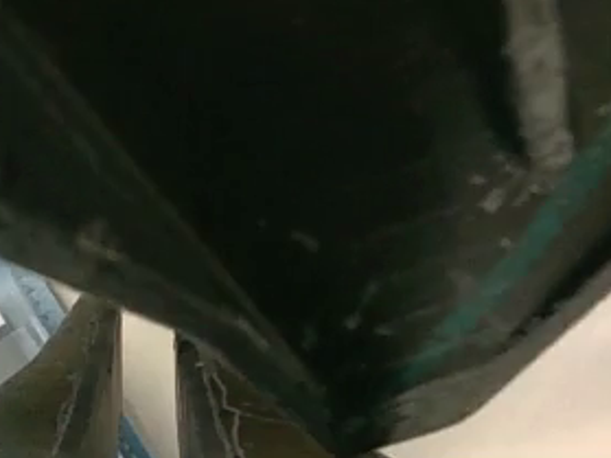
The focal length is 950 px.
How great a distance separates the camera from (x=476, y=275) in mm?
67

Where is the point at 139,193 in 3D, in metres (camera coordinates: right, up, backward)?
(-0.009, 0.002, -0.051)

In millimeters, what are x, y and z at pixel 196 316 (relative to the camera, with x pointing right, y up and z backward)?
(-7, -5, -59)

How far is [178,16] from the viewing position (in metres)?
0.044

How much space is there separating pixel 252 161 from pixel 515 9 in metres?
0.016

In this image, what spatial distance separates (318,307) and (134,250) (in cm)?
2.0

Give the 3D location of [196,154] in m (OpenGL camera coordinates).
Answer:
(-0.006, 0.004, -0.051)

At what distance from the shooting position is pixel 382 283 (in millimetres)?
65

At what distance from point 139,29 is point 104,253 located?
0.011 metres

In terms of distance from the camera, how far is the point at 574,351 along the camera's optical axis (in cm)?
20.0

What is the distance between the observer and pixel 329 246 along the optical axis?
0.061m

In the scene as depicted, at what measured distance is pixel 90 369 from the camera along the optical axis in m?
0.103

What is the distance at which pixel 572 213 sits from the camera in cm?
6.3

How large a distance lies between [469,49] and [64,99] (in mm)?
21

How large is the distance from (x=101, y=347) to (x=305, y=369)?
0.047m

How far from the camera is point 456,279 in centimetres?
6.7

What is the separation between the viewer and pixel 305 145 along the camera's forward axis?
53mm
